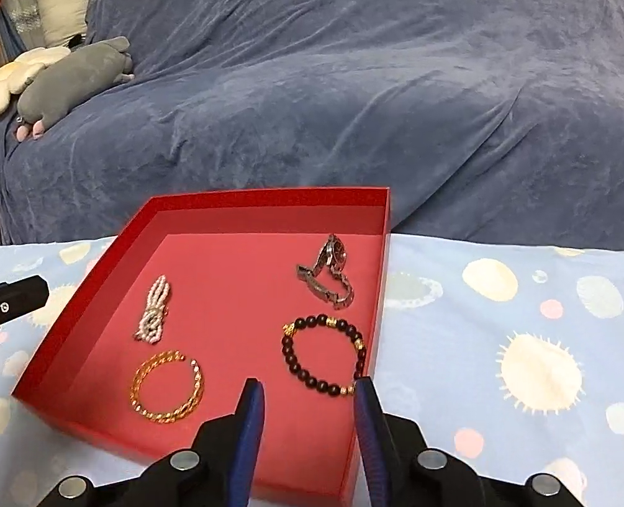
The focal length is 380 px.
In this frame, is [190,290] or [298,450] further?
[190,290]

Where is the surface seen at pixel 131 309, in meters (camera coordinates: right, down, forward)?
(-0.162, 0.048, 0.314)

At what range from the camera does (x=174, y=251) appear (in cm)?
37.0

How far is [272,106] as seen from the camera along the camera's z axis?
0.718 metres

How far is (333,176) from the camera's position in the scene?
0.739m

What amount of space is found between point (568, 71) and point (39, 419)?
109.0 centimetres

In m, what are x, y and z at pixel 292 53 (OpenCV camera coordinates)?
(-0.050, -0.533, 0.916)

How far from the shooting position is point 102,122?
2.704 feet

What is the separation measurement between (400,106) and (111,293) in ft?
1.908

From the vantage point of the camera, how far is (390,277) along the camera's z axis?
0.299 m

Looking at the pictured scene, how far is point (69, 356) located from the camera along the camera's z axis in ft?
0.845

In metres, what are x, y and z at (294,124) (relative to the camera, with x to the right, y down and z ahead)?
(-0.033, -0.252, 0.715)

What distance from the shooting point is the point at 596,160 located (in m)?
0.593

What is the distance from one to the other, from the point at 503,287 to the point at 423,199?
0.458m

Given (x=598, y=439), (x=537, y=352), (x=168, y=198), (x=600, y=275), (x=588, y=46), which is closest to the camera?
(x=598, y=439)

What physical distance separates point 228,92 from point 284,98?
146 mm

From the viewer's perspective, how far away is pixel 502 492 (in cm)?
6.6

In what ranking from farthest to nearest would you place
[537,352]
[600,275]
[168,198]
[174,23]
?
[174,23] > [168,198] > [600,275] > [537,352]

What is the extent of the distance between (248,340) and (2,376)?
0.261 metres

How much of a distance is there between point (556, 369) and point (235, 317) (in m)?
0.242

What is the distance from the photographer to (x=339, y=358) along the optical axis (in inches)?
9.75

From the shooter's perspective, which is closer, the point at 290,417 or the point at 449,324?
the point at 290,417

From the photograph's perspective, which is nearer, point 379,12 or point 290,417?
point 290,417
